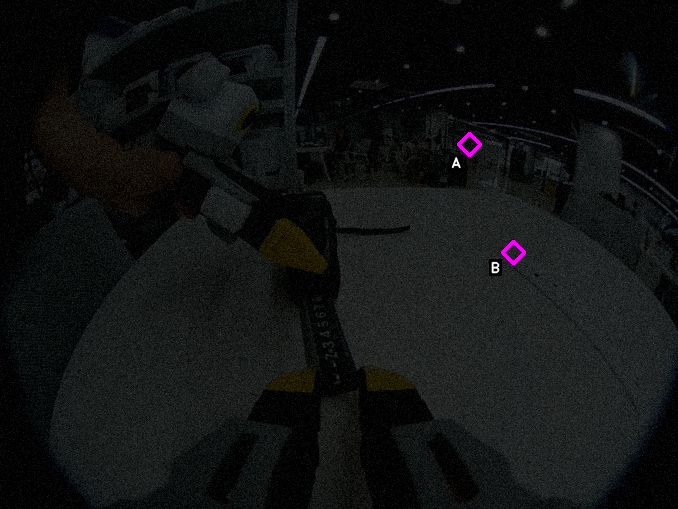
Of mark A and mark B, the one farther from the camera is mark A.
